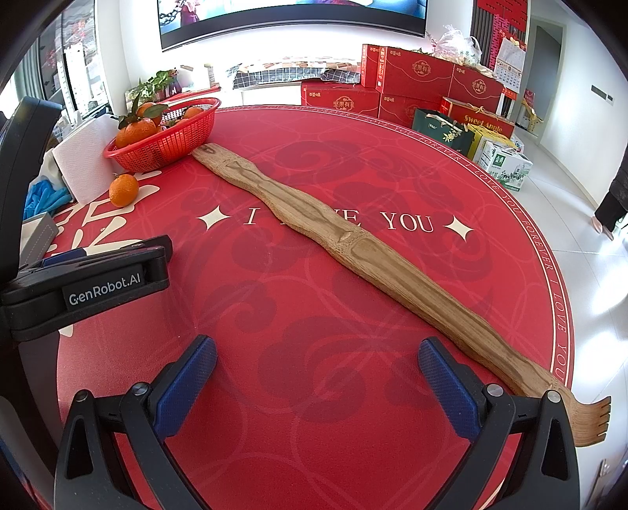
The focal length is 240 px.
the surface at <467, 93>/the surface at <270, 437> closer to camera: the surface at <270, 437>
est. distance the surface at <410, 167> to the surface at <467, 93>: 47.5in
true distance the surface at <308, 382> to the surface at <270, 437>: 1.1in
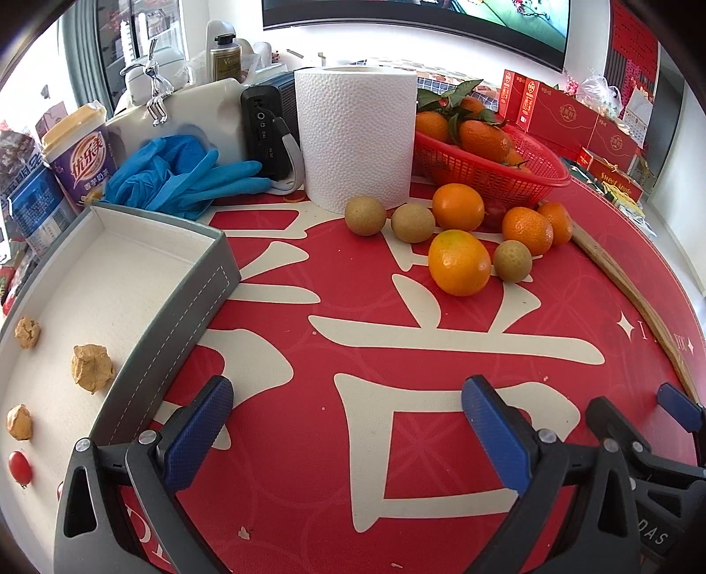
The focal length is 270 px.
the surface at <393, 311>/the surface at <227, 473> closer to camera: the surface at <227, 473>
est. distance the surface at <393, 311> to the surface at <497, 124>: 6.1in
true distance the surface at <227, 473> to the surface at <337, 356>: 2.8in
